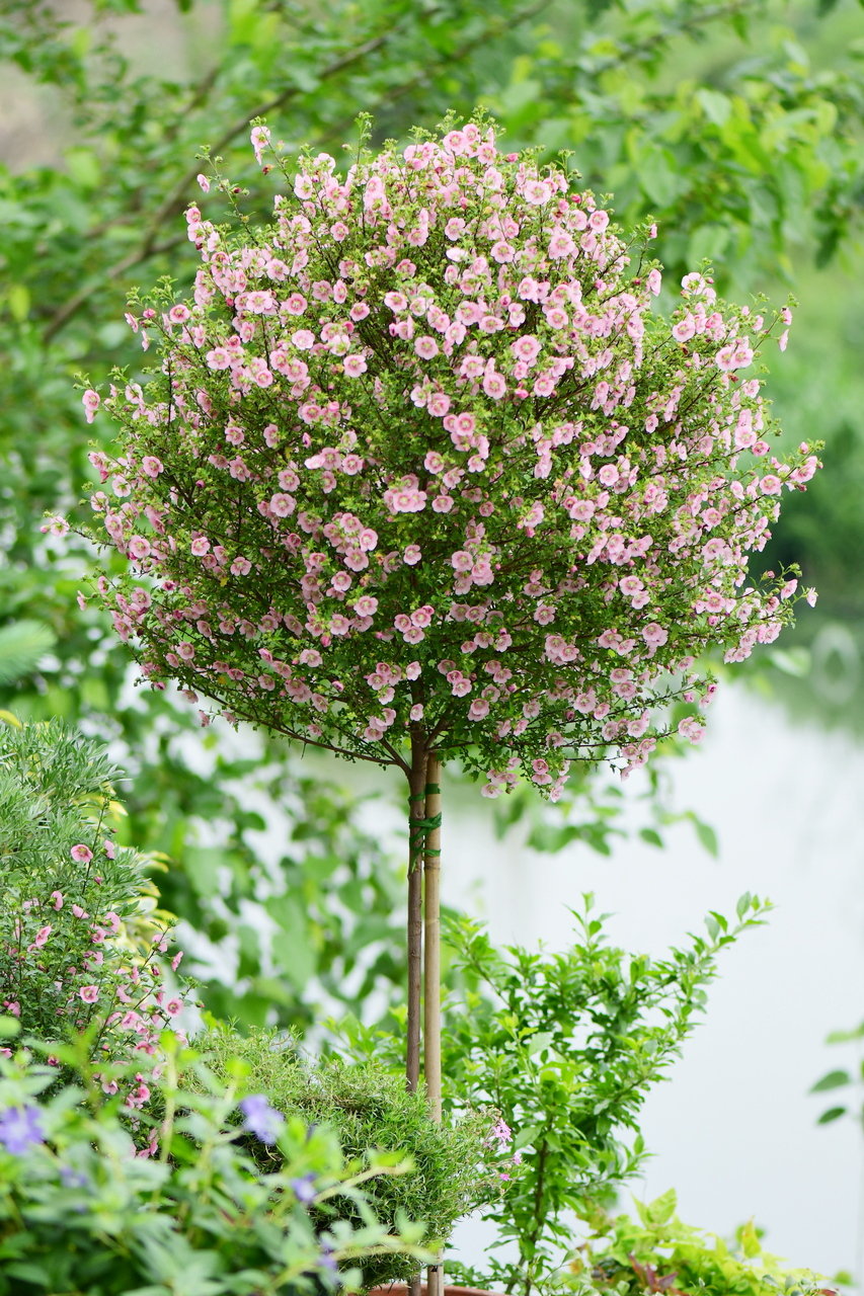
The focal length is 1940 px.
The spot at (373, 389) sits 155cm from the camera.
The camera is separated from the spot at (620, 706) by 165cm.
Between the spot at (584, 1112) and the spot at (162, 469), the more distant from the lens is the spot at (584, 1112).
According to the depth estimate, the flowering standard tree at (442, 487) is 152cm from the camera.
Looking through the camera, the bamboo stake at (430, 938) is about 173cm away.
